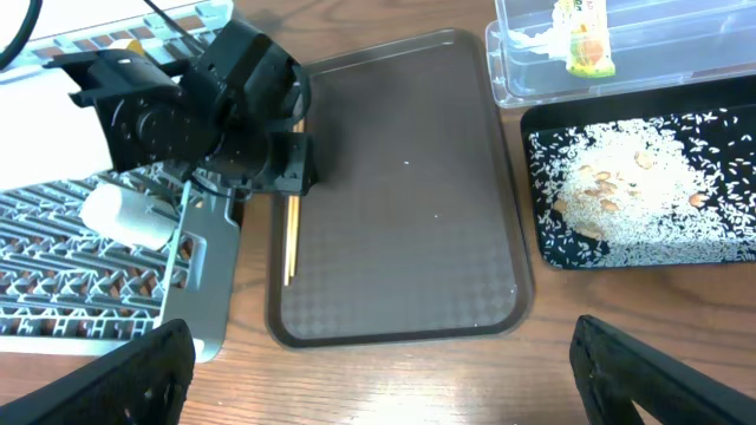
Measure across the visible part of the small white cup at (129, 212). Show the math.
Physical size ≈ 6.6 cm
Endpoints: (120, 242), (137, 191)
Apparent size = sqrt((137 - 120)^2 + (242 - 191)^2) = 54 px
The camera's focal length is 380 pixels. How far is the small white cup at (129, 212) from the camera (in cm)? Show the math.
Distance from the camera = focal length * physical size / apparent size = 380 * 6.6 / 54 = 46.4 cm
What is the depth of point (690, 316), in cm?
35.4
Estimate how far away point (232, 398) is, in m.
0.44
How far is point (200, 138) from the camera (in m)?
0.30
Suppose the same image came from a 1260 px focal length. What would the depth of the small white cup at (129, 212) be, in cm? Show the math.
Distance from the camera = focal length * physical size / apparent size = 1260 * 6.6 / 54 = 154.0 cm
